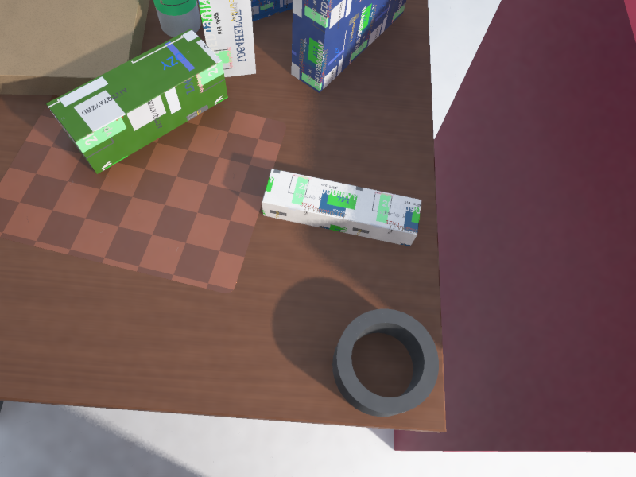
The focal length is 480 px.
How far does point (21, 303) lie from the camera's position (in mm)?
537

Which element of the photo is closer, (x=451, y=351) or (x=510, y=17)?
(x=510, y=17)

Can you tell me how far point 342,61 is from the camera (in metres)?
0.683

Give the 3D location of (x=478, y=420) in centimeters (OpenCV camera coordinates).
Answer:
(26.1, 29.5, 77.1)

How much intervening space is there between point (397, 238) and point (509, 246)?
0.762 feet

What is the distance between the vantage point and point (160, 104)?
0.593 metres

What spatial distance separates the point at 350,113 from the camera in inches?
26.59

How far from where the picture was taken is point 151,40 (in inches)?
27.80

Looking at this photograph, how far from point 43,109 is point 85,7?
0.527 ft

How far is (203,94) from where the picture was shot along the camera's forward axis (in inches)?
24.85

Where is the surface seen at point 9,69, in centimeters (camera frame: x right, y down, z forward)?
(-40.3, -22.1, 62.1)

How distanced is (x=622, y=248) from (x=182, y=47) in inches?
21.89

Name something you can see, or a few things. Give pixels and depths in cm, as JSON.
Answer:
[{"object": "box", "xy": [141, 99], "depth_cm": 57.5}]

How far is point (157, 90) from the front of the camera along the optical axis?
582 millimetres

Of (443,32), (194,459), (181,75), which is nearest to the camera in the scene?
(181,75)

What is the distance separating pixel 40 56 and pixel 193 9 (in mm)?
216

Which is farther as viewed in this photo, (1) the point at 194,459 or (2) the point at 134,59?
(1) the point at 194,459

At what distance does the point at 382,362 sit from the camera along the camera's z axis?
1.759 feet
